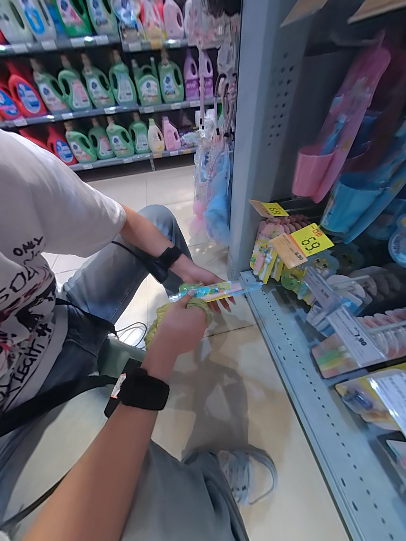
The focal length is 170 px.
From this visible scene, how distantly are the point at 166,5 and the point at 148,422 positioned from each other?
7.435ft

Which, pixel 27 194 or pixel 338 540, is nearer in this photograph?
pixel 27 194

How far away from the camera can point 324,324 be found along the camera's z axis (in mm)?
449

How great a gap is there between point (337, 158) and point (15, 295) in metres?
0.527

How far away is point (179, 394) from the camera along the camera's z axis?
2.019 feet

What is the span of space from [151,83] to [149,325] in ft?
6.549

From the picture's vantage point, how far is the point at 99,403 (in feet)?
0.943

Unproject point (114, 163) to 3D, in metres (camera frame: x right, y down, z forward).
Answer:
(-0.979, -1.183, 1.893)

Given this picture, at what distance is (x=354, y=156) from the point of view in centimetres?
33.8

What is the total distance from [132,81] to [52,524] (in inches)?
90.48

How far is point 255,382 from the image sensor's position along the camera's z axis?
24.44 inches

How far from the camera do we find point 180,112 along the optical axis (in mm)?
1781

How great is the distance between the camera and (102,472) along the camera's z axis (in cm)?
15.5

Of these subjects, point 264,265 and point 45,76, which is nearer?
point 264,265

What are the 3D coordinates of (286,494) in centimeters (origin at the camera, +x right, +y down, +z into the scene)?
(22.1, 59.0, 45.4)

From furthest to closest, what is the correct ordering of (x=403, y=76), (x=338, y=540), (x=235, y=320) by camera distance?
(x=235, y=320)
(x=338, y=540)
(x=403, y=76)

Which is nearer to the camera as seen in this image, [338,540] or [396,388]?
[396,388]

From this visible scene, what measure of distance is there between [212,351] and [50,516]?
593mm

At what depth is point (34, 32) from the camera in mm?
1201

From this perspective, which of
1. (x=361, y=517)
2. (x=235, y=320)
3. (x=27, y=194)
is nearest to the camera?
(x=27, y=194)

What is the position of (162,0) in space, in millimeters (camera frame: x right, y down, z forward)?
(-273, -1817, 1155)

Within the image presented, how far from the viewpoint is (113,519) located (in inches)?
5.58
